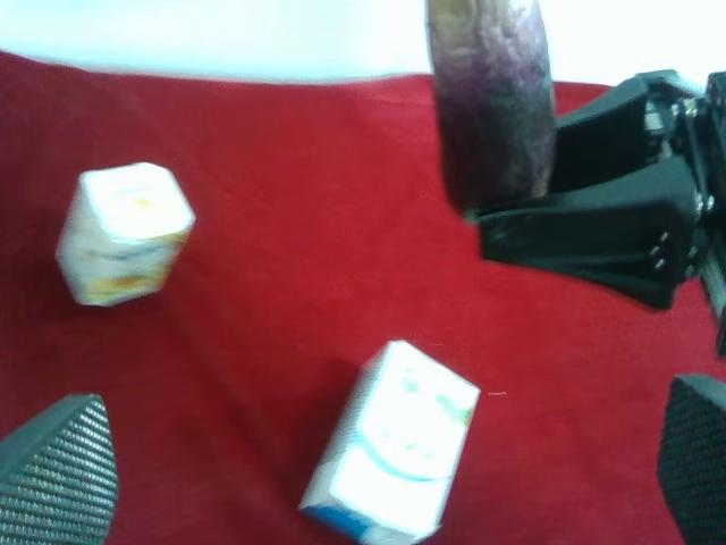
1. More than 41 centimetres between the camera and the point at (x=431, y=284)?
yes
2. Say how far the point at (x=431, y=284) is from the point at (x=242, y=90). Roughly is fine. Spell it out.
twenty-three centimetres
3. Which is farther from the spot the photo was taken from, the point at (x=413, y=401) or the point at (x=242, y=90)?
the point at (x=242, y=90)
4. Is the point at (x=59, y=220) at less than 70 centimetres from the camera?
yes
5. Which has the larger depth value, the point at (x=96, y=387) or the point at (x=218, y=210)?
the point at (x=218, y=210)
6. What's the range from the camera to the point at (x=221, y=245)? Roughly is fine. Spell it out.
forty-nine centimetres
